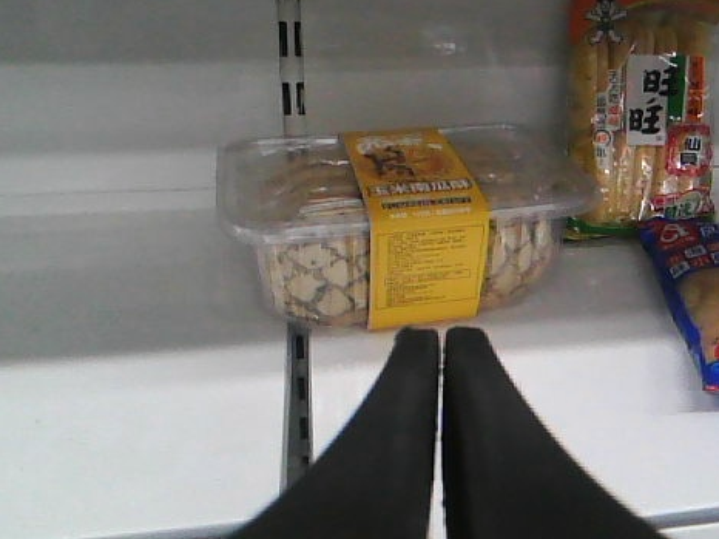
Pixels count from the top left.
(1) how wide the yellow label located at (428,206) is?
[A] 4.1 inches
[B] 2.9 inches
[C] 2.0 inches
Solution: [B]
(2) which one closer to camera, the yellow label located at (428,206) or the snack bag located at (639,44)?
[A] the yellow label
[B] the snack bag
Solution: [A]
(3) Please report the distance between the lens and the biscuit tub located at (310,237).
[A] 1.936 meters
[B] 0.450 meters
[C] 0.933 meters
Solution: [B]
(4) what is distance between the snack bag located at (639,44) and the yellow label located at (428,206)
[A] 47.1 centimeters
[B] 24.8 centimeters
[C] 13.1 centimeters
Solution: [B]
